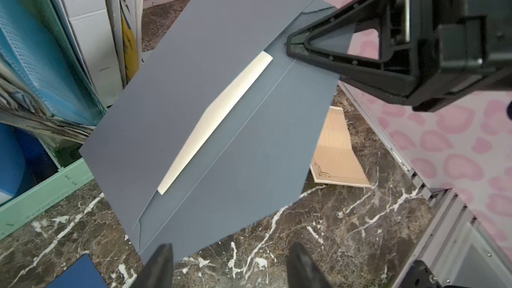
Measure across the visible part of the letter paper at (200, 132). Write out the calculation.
True size ~ 11.5 cm
Endpoints: (163, 178), (265, 52)
Size in pixels = sqrt((265 - 163)**2 + (178 - 52)**2) = 162 px
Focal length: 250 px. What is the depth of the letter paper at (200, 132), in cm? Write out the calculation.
Distance from the camera = focal length * true size / size in pixels = 250 * 11.5 / 162 = 17.7 cm
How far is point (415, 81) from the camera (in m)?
0.139
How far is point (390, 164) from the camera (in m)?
0.592
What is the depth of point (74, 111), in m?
0.258
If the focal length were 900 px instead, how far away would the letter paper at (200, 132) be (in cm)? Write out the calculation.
Distance from the camera = focal length * true size / size in pixels = 900 * 11.5 / 162 = 63.9 cm
